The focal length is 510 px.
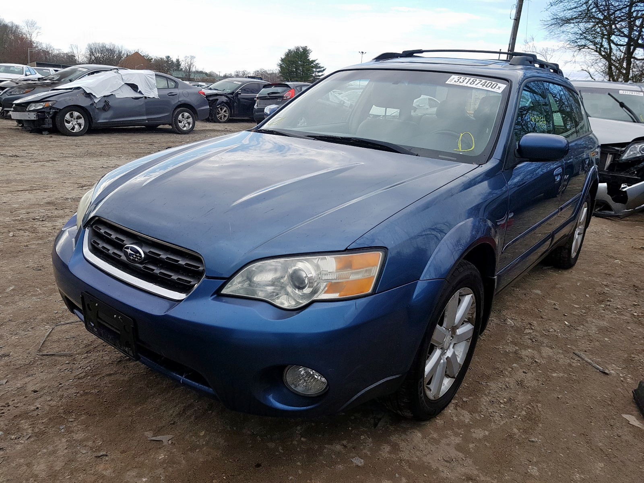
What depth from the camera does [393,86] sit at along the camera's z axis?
3.22 meters

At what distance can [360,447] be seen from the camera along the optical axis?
7.18ft

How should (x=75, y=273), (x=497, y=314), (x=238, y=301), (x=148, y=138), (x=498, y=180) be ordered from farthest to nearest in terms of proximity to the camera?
1. (x=148, y=138)
2. (x=497, y=314)
3. (x=498, y=180)
4. (x=75, y=273)
5. (x=238, y=301)

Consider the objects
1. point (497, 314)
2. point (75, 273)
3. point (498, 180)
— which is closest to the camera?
point (75, 273)

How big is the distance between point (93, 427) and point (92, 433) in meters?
0.04

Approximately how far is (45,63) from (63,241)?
43.1 metres

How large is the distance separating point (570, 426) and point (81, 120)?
36.3 ft

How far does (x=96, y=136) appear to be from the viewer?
1108 cm

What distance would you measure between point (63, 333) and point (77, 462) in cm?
113

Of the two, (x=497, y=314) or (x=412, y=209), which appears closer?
(x=412, y=209)

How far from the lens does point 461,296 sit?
7.67 feet

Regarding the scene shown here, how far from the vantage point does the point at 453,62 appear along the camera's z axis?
11.4 ft

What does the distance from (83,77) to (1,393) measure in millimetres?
10867

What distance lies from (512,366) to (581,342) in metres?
0.70

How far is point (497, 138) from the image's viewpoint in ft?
8.93

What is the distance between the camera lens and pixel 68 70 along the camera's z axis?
1239 centimetres

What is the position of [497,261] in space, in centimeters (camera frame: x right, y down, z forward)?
(88, 10, 258)

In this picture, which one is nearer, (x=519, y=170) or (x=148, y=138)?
(x=519, y=170)

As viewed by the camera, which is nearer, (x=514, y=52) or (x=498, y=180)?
(x=498, y=180)

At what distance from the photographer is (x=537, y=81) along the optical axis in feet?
11.1

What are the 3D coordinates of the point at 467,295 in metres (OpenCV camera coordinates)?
(0.67, 0.25, 2.38)

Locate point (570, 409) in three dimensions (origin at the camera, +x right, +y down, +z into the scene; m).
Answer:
(1.25, 0.84, 2.58)

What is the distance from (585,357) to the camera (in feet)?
10.3
